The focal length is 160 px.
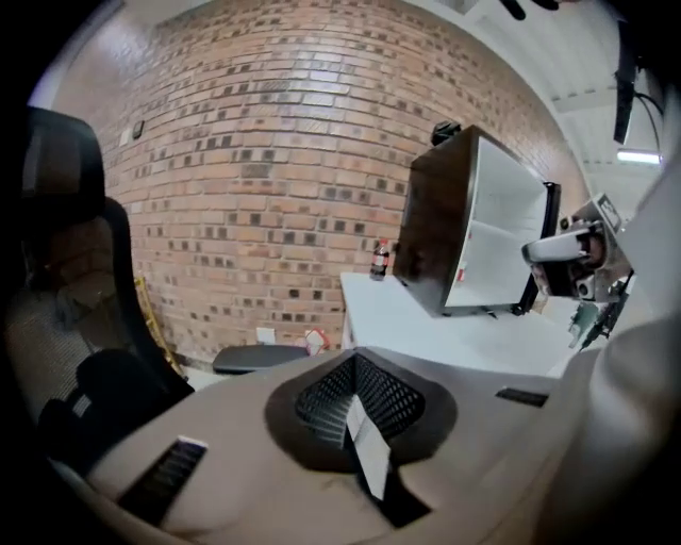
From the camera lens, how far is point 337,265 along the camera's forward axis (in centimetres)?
64.7

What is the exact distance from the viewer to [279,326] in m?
0.691

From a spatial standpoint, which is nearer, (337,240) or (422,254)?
(422,254)

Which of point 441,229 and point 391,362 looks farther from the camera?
point 441,229

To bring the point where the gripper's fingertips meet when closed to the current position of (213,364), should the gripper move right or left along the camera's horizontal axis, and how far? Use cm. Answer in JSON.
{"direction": "left", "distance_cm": 33.3}

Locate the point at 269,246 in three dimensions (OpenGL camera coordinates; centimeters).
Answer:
(-31.8, 8.8, -57.5)

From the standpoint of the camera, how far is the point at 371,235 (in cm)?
63.0

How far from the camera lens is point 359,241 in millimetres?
628

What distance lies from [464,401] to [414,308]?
426 mm

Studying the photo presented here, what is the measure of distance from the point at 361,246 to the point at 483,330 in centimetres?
50.1

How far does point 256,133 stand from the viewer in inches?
16.88

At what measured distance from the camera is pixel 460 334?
1.093 feet

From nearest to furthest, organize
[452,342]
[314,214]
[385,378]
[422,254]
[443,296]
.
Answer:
[385,378] < [452,342] < [443,296] < [422,254] < [314,214]

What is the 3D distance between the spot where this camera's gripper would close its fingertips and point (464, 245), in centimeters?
34.0

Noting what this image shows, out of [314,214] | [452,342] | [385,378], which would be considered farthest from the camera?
[314,214]

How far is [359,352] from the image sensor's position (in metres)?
0.099

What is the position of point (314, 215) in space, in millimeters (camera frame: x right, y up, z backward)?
(-140, 199, -569)

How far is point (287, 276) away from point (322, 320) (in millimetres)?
265

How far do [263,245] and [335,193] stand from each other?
1.109ft

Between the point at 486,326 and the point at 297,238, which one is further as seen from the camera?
the point at 297,238

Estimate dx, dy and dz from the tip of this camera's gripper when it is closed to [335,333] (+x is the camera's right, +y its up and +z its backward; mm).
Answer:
(-90, -266, -649)

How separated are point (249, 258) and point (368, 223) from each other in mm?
492

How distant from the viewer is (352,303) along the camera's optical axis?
43.1 centimetres

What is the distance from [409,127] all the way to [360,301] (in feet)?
2.279

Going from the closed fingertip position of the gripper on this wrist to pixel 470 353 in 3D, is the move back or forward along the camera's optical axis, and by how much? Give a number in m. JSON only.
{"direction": "forward", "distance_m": 0.162}

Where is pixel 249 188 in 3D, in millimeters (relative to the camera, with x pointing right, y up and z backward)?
(-376, 294, -493)

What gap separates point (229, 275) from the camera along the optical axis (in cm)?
57.7
